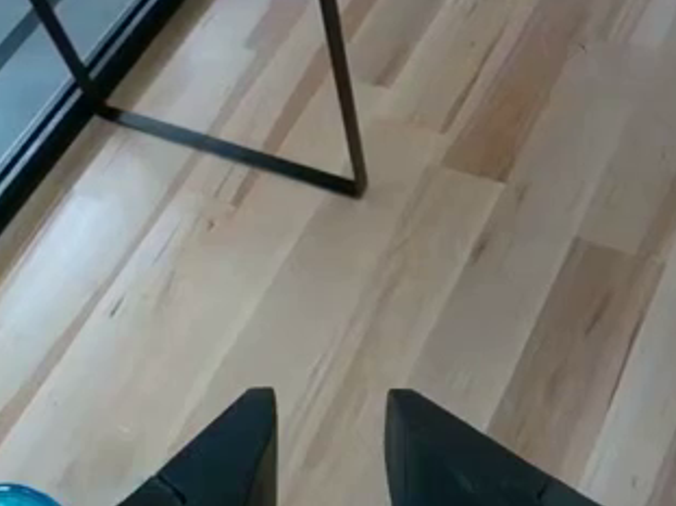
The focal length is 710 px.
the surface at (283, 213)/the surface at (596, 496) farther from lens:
The surface at (283, 213)
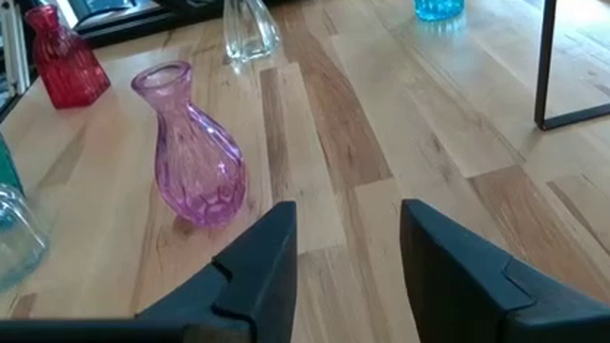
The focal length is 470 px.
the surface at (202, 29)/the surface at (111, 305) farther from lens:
The surface at (202, 29)
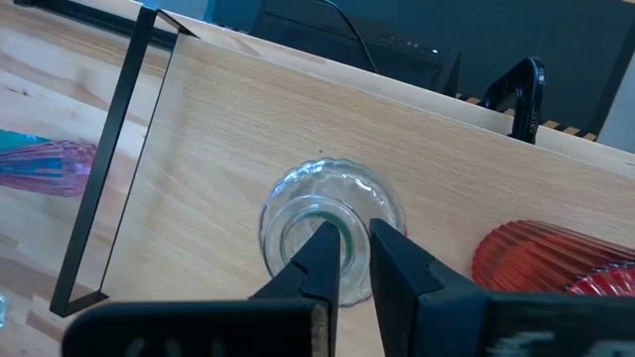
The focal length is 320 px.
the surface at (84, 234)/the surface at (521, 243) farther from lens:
The surface at (84, 234)
